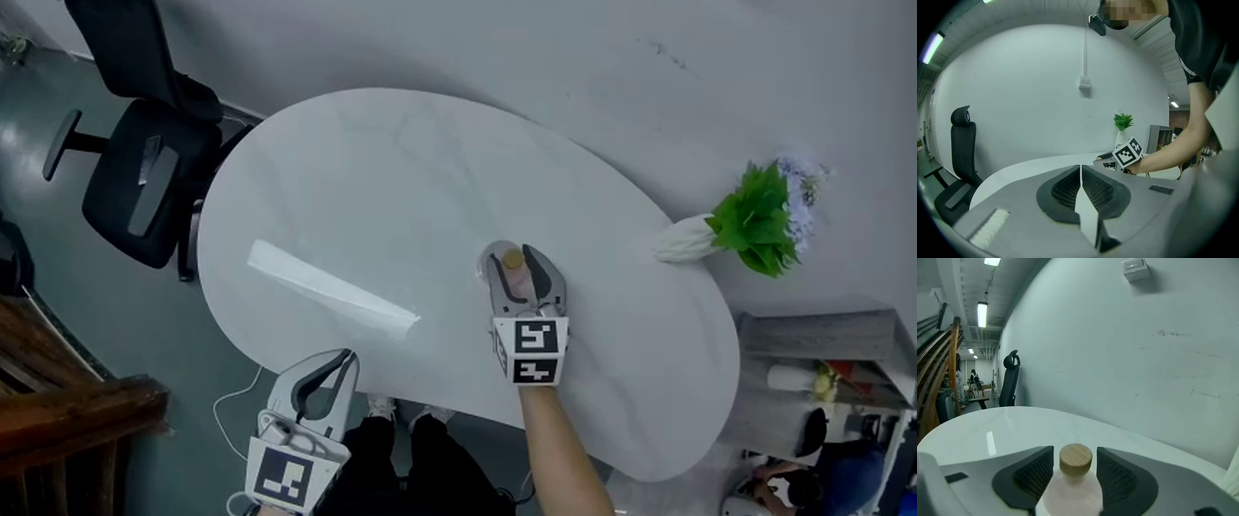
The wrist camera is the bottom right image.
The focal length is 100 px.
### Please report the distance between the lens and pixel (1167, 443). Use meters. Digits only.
0.223

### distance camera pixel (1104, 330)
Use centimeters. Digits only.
37.1

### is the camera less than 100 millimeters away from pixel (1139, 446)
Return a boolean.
False

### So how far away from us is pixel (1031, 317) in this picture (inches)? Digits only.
34.7

